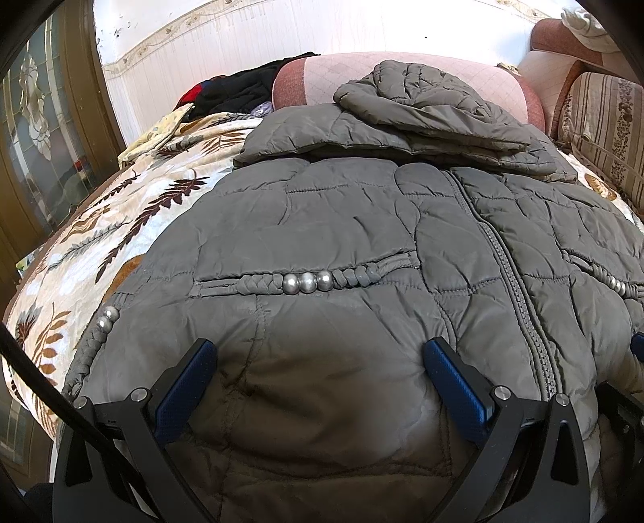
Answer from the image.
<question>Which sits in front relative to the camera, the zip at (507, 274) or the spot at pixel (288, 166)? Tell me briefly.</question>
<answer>The zip at (507, 274), I think.</answer>
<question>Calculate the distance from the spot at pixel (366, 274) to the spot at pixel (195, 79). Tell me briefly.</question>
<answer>Roughly 109.7 centimetres.</answer>
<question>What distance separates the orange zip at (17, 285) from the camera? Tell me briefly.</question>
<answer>I don't see an orange zip.</answer>
